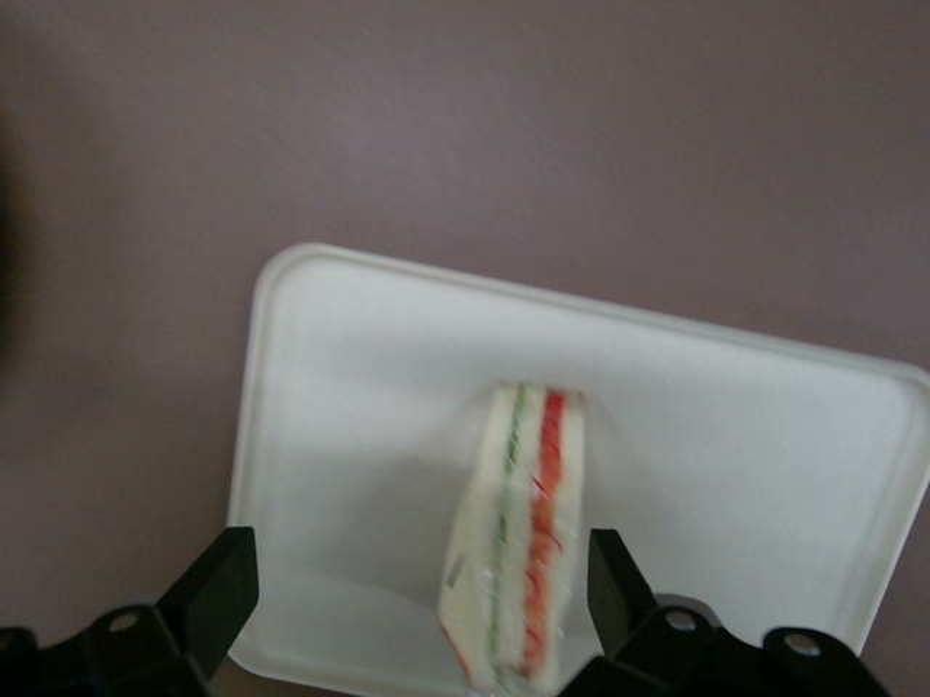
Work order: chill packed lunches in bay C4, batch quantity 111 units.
Query: Can you tell which is nearer the fingertips, the sandwich at <523, 545> or the tray at <349, 365>?
Result: sandwich
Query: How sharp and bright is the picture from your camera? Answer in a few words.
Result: Rather dim and slightly blurry
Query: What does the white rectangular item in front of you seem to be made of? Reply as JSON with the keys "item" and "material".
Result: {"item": "white rectangular tray", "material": "foam, plastic or molded fiber"}
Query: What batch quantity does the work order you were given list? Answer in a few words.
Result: 111 units
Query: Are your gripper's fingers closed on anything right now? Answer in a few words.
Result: No, they're open and empty
